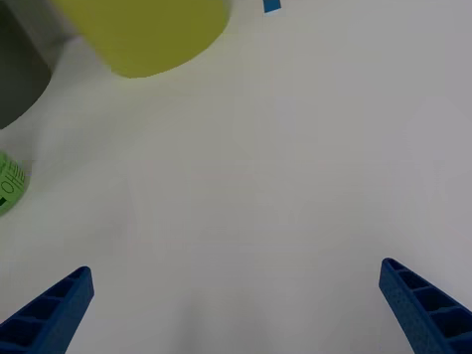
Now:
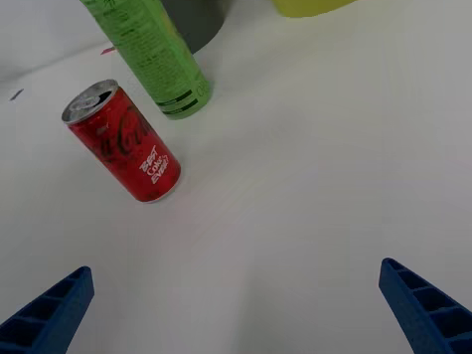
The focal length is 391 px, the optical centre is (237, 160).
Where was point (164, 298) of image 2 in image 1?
out of view
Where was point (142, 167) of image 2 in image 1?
out of view
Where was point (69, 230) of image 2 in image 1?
out of view
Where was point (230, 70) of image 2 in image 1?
[52, 148]
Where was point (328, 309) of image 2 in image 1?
out of view
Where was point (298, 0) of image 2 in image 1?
[126, 60]
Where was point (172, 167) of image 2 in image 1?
out of view
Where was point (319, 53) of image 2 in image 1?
[151, 127]
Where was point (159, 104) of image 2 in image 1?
out of view
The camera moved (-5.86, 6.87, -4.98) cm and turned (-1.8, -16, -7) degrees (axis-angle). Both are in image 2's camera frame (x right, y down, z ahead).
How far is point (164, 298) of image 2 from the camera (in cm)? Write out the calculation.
Same point in image 1: out of view, so can't triangulate
Depth by eye ≈ 27.7 cm
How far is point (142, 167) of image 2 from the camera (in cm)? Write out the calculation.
Same point in image 1: out of view, so can't triangulate
Depth by eye ≈ 33.3 cm
